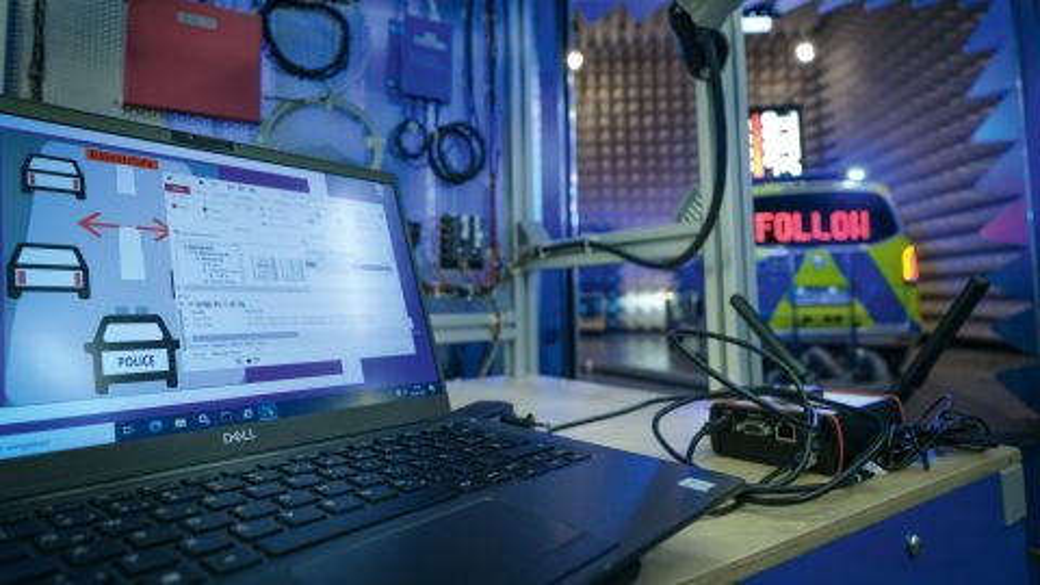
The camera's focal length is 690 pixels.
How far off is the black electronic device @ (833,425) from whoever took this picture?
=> In this image, the depth of the black electronic device @ (833,425) is roughly 0.515 meters.
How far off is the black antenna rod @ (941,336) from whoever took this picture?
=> In this image, the depth of the black antenna rod @ (941,336) is roughly 0.642 meters.
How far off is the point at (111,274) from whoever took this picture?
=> In this image, the depth of the point at (111,274) is roughly 0.456 meters.
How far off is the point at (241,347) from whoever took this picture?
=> In this image, the depth of the point at (241,347) is roughly 0.507 meters.
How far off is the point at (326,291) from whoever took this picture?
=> In this image, the depth of the point at (326,291) is roughly 0.567 meters.
